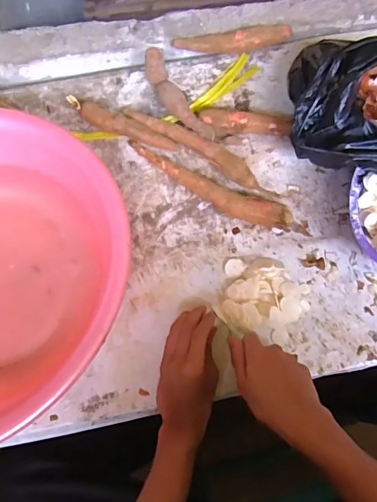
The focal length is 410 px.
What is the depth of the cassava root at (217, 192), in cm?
59.7
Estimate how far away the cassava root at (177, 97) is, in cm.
65.1
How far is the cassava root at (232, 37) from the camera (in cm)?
68.9
